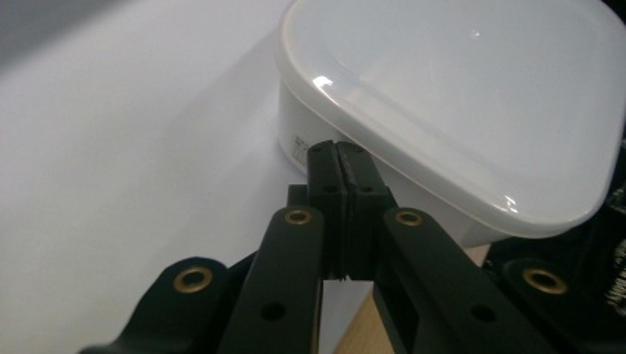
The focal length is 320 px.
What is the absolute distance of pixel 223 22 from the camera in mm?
185

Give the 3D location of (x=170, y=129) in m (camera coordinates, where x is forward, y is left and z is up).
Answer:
(0.152, 0.068, 0.023)

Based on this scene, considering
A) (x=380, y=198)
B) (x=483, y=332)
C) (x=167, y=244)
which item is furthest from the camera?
(x=167, y=244)

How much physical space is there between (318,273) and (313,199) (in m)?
0.03

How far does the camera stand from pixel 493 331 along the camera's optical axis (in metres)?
0.05

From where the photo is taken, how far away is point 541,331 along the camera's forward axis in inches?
2.07

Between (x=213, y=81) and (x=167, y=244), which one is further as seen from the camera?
(x=213, y=81)

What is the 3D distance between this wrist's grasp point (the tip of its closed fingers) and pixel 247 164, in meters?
0.06

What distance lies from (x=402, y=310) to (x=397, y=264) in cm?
1.1

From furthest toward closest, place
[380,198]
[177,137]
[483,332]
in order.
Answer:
[177,137]
[380,198]
[483,332]

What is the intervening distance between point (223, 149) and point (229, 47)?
65 mm

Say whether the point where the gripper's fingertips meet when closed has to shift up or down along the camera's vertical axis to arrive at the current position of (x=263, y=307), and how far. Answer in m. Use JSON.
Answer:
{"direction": "down", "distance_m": 0.020}

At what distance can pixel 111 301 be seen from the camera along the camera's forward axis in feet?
0.39

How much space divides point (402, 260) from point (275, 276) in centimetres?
2.6

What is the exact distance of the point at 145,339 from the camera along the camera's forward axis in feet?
0.16

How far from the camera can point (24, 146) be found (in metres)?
0.14

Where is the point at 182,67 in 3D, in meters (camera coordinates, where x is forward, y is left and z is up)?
(0.168, 0.069, 0.058)

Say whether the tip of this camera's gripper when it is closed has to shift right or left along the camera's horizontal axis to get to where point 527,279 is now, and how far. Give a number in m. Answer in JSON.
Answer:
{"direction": "right", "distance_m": 0.030}

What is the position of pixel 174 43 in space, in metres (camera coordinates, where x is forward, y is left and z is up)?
(0.174, 0.075, 0.073)

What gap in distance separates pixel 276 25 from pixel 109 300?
0.537 feet

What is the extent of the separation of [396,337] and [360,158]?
51 millimetres

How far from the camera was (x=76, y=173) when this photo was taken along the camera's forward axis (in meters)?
0.14

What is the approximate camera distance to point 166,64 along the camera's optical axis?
16.7 cm

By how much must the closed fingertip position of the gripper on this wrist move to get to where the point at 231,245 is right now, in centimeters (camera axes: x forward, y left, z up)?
(2.2, 4.4, -2.7)

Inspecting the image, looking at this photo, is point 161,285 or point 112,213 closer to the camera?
point 161,285

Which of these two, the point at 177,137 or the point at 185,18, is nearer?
the point at 177,137

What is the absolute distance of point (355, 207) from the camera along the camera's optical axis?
0.08 m
